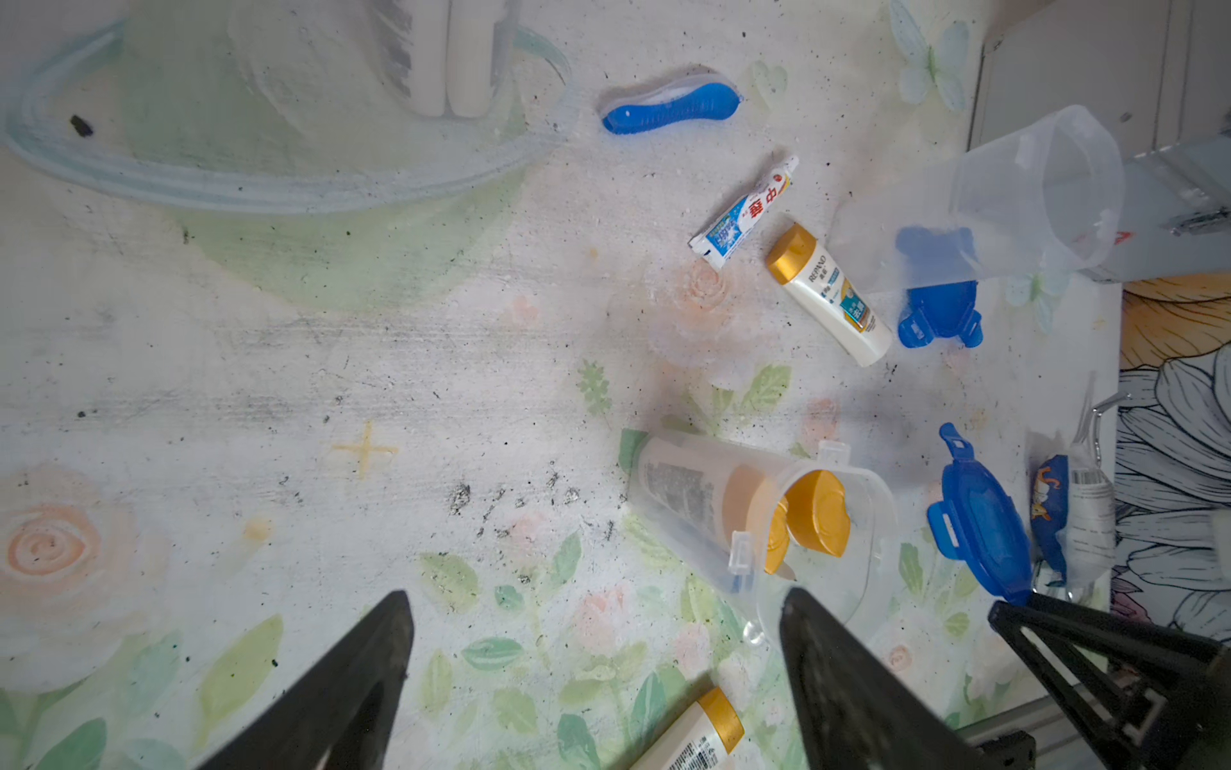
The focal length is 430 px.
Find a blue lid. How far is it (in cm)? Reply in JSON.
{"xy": [976, 506], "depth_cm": 28.2}
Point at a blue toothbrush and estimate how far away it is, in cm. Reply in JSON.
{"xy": [699, 97], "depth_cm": 29.7}
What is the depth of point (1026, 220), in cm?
23.4
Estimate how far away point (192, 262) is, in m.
0.22
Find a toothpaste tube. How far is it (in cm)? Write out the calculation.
Position in the image: (724, 233)
Opposite edges: (703, 257), (792, 155)
Size in the image = √((792 - 703)² + (257 - 155)²) = 135 px
Physical size ≈ 10.2 cm
Distance from the camera = focal length × physical size / size in the image = 430 × 10.2 / 135 = 32.5 cm
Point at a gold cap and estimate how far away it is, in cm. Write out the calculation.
Position in the image: (792, 249)
Opposite edges: (774, 275), (808, 232)
Size in the image = √((808 - 774)² + (275 - 232)²) = 55 px
Physical size ≈ 3.9 cm
Distance from the camera = focal length × physical size / size in the image = 430 × 3.9 / 55 = 30.5 cm
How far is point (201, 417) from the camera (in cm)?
21.9
